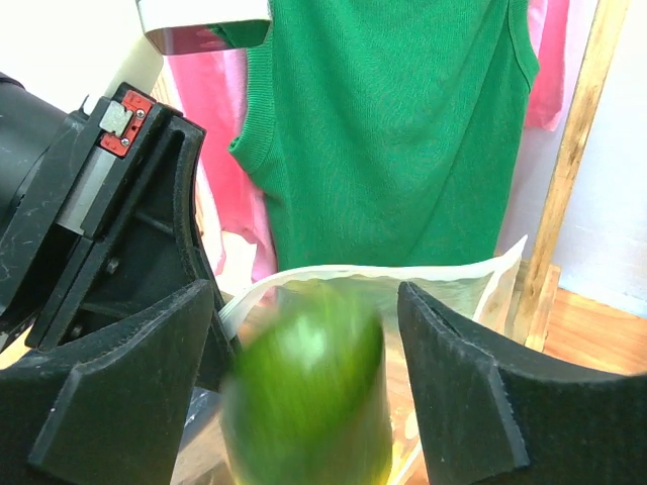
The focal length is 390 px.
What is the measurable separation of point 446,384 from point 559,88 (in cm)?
44.4

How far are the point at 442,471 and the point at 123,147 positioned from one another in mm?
131

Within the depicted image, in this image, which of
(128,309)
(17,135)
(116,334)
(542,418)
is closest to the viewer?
(542,418)

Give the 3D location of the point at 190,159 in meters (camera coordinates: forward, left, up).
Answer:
(0.139, 0.046, 0.029)

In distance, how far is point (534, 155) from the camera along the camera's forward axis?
1.669 ft

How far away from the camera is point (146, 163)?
5.32 inches

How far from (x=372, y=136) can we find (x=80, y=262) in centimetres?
25.4

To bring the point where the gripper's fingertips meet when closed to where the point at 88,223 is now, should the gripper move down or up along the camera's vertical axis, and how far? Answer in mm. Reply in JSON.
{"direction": "up", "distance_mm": 25}

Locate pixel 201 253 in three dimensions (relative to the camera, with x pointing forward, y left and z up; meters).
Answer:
(0.168, 0.051, -0.006)

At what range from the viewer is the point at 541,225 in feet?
1.13

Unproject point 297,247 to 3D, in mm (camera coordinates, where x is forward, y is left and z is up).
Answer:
(349, 20, -6)

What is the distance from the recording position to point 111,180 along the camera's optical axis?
126mm

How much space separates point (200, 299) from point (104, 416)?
6.2 centimetres

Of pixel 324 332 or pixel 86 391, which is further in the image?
pixel 324 332

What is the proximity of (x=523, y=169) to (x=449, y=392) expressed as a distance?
0.52 meters

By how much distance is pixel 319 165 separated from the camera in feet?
1.07

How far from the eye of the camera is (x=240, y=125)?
0.29 m

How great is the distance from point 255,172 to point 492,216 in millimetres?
291

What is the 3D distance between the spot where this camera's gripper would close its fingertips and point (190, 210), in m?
0.06

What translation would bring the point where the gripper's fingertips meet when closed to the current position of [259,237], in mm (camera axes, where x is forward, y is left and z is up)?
(189, 46, 21)

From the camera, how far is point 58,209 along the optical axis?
0.12 metres

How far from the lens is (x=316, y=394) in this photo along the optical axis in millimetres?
128

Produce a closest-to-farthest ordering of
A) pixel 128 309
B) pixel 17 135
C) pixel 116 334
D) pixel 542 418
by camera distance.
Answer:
pixel 542 418
pixel 116 334
pixel 17 135
pixel 128 309

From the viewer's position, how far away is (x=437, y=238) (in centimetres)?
45.4

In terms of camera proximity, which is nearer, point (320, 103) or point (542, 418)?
point (542, 418)

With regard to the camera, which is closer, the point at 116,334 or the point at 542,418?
the point at 542,418

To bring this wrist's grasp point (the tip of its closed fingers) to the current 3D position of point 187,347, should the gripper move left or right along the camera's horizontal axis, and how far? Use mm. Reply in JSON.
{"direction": "left", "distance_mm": 35}
